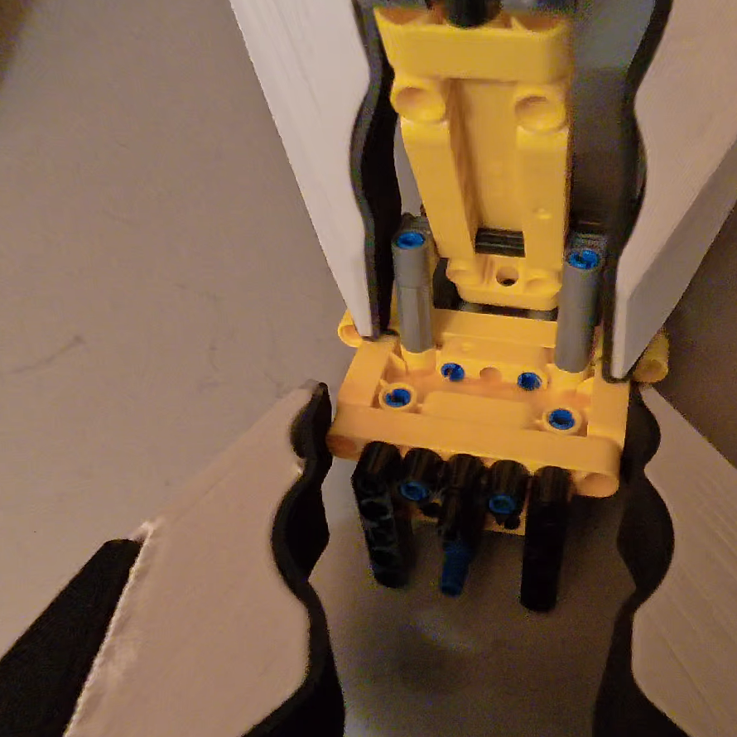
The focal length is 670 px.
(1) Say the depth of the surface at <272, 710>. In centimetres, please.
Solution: 6.7 cm.
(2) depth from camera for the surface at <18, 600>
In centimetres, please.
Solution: 16.3 cm.
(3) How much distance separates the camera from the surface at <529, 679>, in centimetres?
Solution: 13.1 cm.
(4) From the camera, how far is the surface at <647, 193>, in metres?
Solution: 0.100 m.
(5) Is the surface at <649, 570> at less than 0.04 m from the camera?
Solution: No.
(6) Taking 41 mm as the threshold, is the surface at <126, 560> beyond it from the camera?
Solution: Yes.
